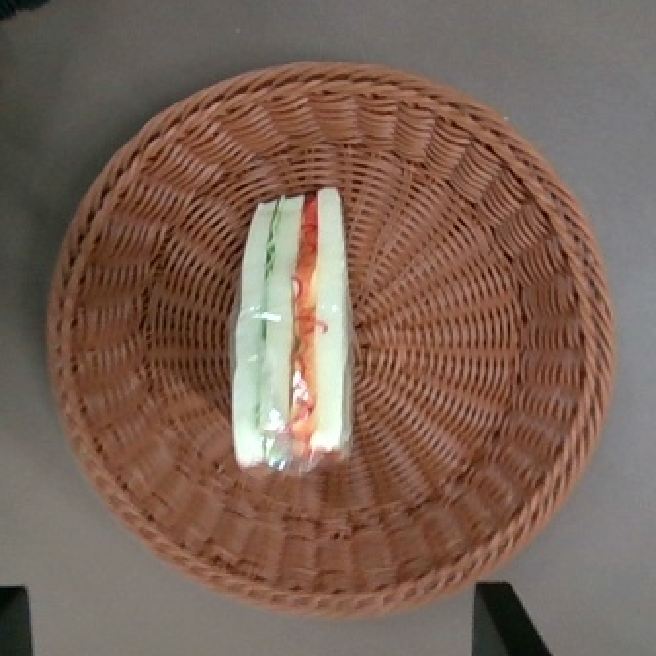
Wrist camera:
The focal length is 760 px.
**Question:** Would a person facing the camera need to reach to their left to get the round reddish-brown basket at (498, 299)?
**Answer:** yes

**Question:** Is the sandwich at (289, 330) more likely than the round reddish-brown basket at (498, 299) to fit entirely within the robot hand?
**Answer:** yes

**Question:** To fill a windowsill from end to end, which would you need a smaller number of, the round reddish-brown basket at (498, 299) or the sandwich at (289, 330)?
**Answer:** the round reddish-brown basket

